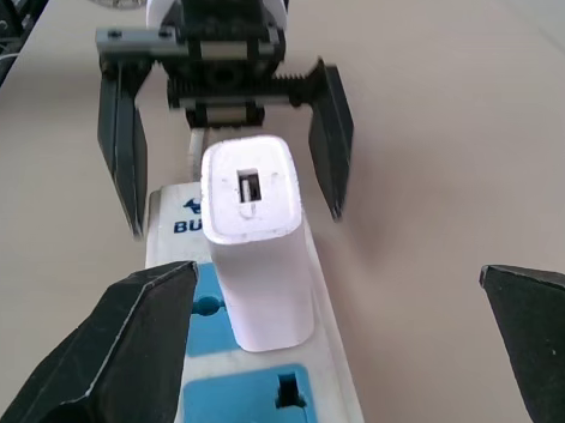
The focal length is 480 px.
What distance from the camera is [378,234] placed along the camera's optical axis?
206 mm

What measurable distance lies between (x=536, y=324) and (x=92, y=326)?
0.073m

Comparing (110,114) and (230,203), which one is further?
(110,114)

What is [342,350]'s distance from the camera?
13.7 cm

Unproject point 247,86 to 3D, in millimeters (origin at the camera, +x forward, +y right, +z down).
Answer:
(206, -15, -53)

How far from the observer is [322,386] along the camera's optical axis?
128mm

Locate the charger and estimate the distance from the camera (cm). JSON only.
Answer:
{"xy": [257, 234], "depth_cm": 11.5}

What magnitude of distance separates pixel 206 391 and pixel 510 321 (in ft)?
0.261

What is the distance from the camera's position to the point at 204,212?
0.399 ft

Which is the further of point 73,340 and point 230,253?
point 230,253

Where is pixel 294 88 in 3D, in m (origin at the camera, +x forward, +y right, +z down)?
(0.208, 0.005, -0.053)

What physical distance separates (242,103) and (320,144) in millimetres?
41

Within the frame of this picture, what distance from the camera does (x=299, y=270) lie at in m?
0.124

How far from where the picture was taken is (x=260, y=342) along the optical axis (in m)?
0.134

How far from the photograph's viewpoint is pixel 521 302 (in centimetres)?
8.6

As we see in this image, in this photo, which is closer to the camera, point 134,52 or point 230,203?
point 230,203

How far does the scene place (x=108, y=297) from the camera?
0.074m

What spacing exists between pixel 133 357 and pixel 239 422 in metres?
0.064
